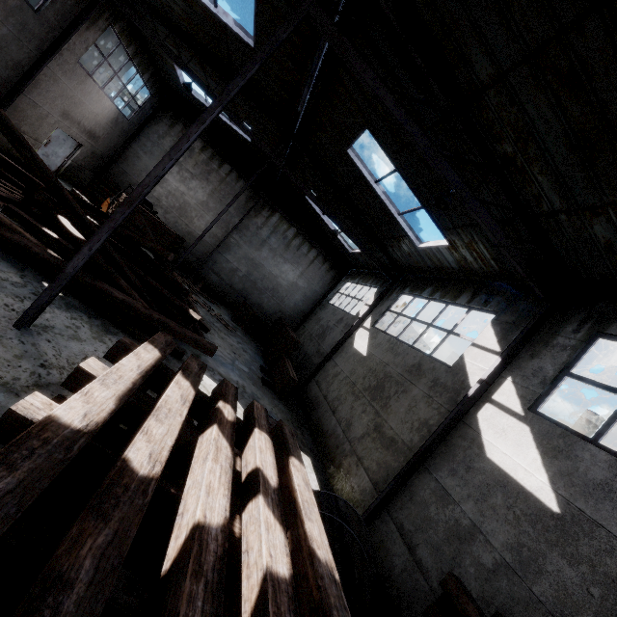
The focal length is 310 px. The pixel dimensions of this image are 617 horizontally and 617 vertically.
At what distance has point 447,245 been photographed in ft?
32.9

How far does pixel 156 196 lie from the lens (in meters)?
19.7

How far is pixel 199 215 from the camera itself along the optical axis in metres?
20.3

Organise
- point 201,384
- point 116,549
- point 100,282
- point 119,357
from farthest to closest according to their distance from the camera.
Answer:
point 201,384
point 100,282
point 119,357
point 116,549

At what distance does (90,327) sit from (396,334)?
135 feet

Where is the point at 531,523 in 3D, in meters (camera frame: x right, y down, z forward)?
(3.54, 3.41, 4.90)

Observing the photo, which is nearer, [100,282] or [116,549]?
[116,549]

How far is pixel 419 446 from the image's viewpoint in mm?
7500

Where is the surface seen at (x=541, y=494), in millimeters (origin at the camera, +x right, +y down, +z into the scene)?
(3815, 3041, 5055)

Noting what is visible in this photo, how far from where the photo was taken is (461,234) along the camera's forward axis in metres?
9.12

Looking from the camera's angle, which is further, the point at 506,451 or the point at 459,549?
the point at 506,451

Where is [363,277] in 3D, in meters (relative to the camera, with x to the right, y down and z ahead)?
(3.46, -1.96, 19.28)

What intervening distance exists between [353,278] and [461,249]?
11296 millimetres

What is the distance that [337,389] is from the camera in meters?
12.3

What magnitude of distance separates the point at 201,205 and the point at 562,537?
21577mm

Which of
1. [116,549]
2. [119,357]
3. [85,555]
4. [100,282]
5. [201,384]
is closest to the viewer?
[85,555]

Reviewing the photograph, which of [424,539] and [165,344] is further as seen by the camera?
[424,539]

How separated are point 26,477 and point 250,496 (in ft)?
5.39

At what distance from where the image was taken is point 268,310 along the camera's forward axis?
873 inches

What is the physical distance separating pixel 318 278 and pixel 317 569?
67.9ft

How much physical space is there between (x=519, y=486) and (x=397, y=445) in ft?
9.97

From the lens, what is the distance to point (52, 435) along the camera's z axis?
1.59 metres

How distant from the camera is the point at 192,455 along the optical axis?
2828 millimetres
